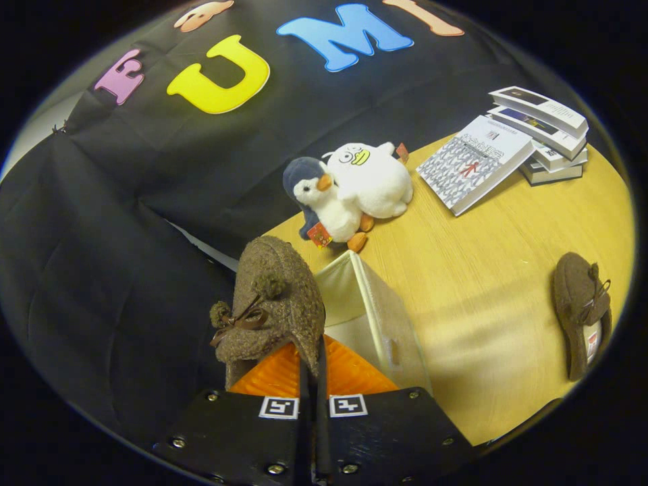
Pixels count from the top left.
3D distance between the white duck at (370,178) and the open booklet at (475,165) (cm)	22
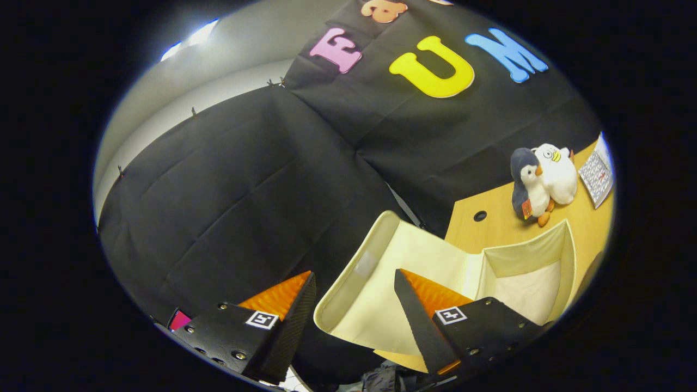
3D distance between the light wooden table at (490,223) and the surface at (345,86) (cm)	93
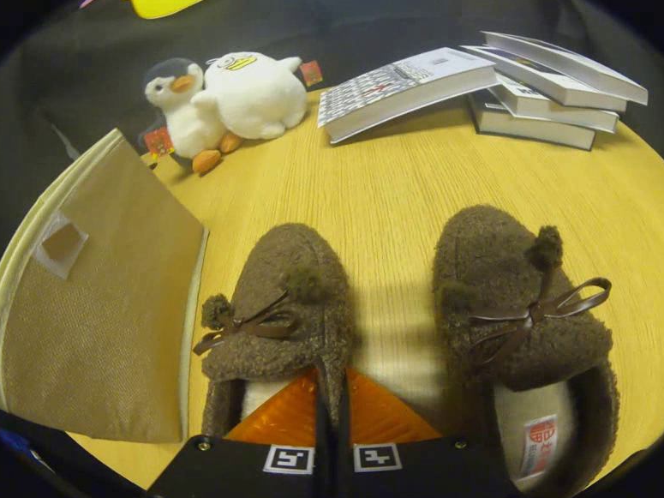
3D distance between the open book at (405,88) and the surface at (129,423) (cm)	45
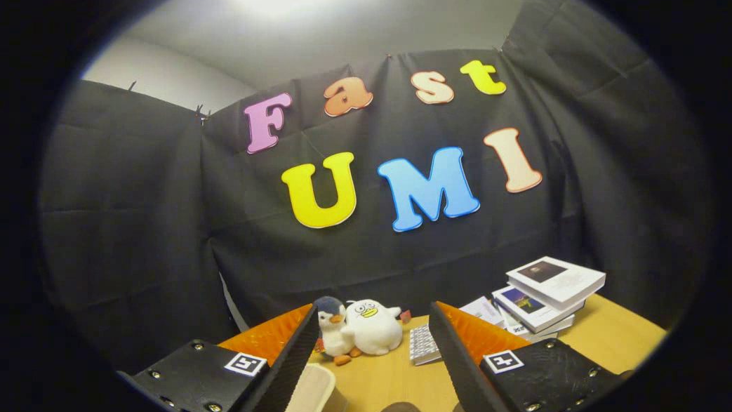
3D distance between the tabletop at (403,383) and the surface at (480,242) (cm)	63
